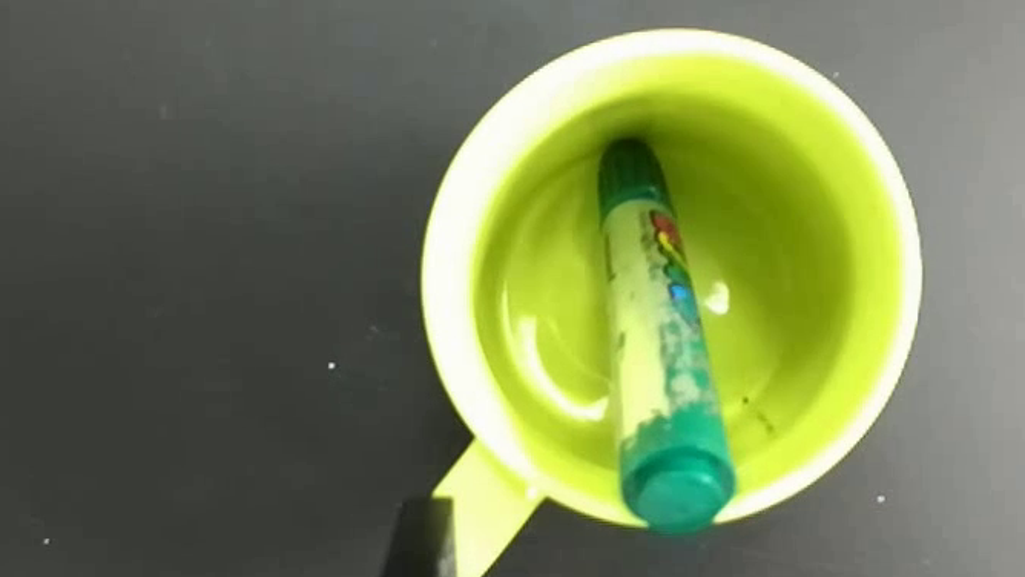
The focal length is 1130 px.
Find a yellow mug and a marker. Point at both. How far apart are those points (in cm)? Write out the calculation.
Yellow mug: pixel (824, 250), depth ~ 22.6 cm
Marker: pixel (659, 312), depth ~ 21.0 cm
Offset across the image ~ 3.7 cm
Depth offset = 22.6 - 21.0 = 1.6 cm
Distance = sqrt(offset across the image**2 + depth offset**2) = sqrt(3.7**2 + 1.6**2) = 4.0 cm
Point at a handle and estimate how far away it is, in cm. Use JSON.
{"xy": [493, 505], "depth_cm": 21.0}
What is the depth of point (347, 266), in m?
0.291
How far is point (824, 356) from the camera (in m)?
0.229
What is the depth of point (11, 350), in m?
0.295
